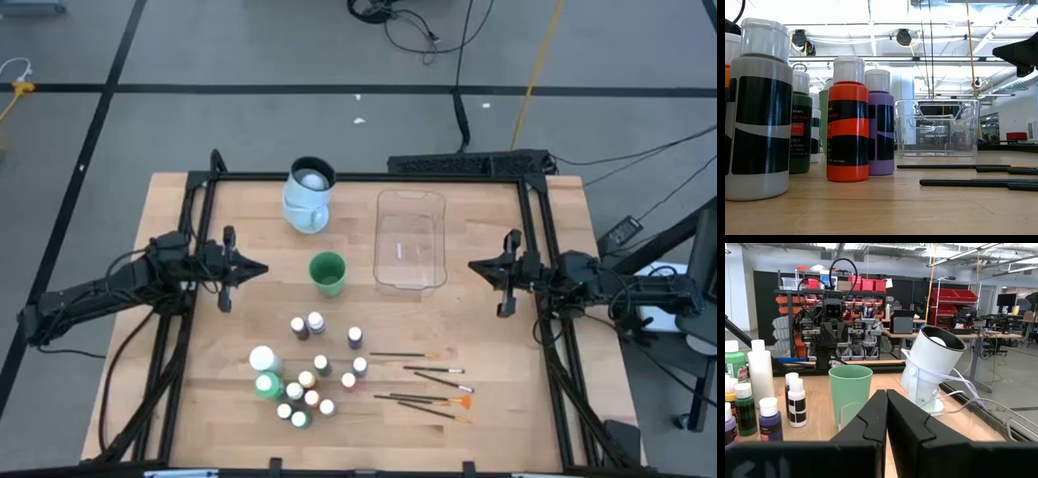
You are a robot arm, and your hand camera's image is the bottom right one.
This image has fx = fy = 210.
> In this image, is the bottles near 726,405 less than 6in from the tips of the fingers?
No
